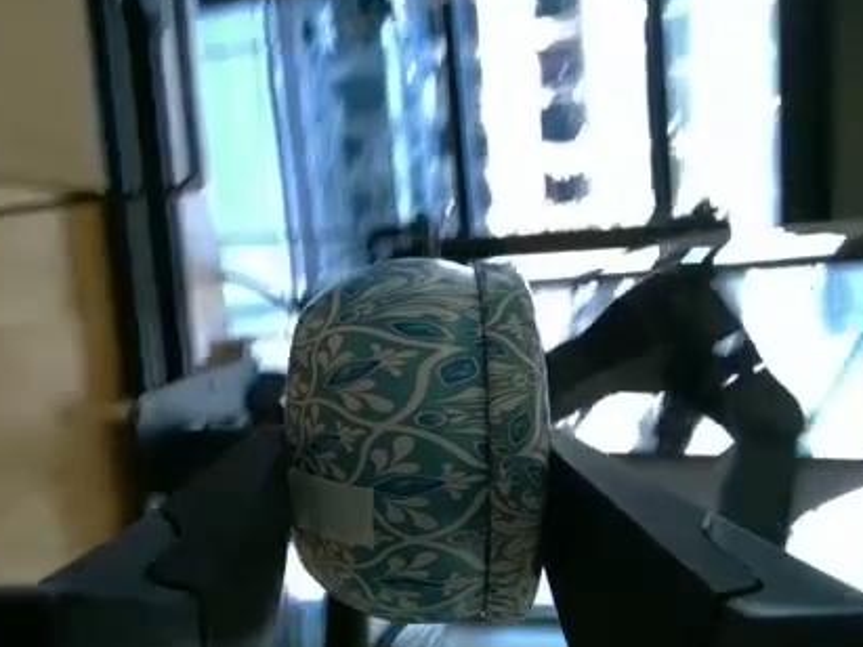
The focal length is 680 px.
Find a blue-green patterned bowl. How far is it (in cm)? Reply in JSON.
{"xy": [416, 419], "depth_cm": 9.1}
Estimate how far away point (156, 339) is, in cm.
48.7
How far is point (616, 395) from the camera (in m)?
0.45
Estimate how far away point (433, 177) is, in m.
3.02
